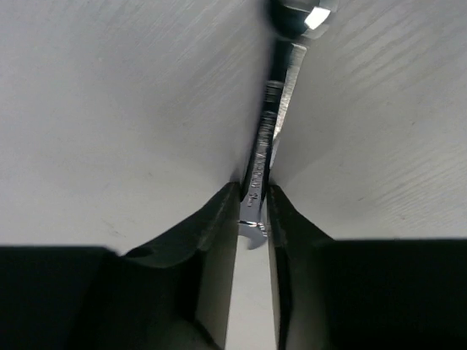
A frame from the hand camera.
1. Does the hand's line of travel pass the small silver wrench @ column 274, row 114 at a distance of 2 cm or less?
No.
